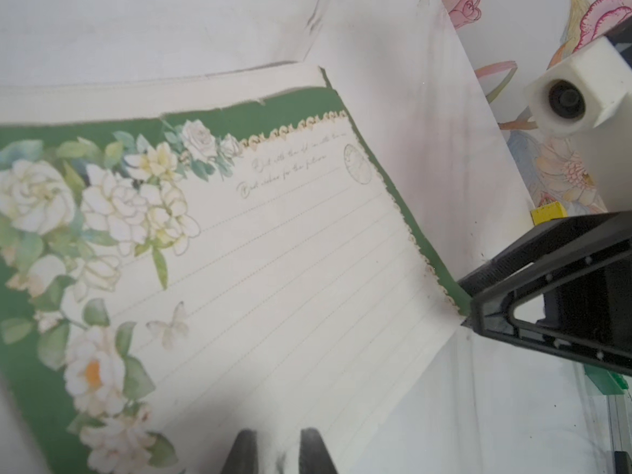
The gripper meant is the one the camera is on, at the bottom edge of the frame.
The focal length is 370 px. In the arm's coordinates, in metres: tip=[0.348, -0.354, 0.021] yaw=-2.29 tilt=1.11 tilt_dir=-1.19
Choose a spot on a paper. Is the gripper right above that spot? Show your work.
Paper: at (200, 285)
Where the gripper would land: (261, 451)
Gap right in the image ~ -0.024 m
Gap up in the image ~ 0.040 m
Image right, in the arm's axes = (cos(yaw), sin(yaw)) = (cos(-2.29), sin(-2.29)) = (-0.659, -0.752)
Image up, in the arm's axes = (-sin(yaw), cos(yaw)) = (0.752, -0.659)
Move = gap right * image right + gap up * image up = -0.024 * (-0.659, -0.752) + 0.040 * (0.752, -0.659) = (0.046, -0.008) m
New position = tip + move = (0.348, -0.354) + (0.046, -0.008) = (0.394, -0.362) m
Distance to move = sqrt(0.046**2 + (-0.008)**2) = 0.047 m
Lined up (within 0.02 m)? 0.047 >= 0.02, so no
